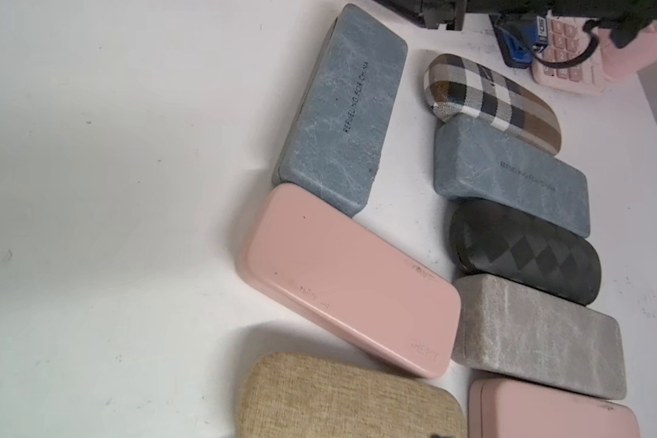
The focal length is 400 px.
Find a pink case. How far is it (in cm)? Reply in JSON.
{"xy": [313, 259], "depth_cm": 26.4}
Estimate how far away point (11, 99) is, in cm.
24.4
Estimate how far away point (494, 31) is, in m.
0.458
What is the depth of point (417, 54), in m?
0.396
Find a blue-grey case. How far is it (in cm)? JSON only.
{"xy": [332, 148], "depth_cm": 28.8}
